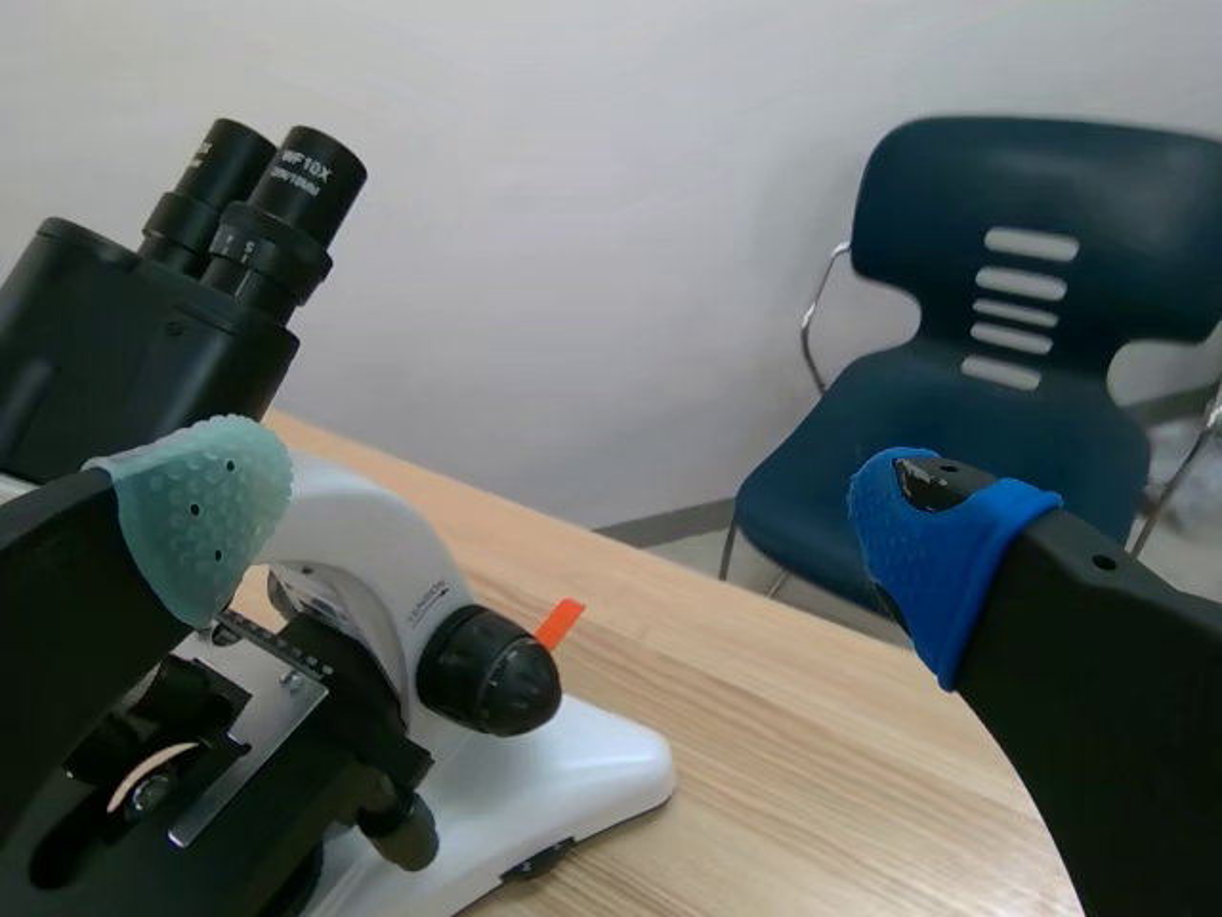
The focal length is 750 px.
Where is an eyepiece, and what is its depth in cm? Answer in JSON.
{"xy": [273, 237], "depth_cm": 23.0}
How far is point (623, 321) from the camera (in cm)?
121.3
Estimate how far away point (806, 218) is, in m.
1.143
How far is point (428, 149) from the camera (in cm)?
99.0
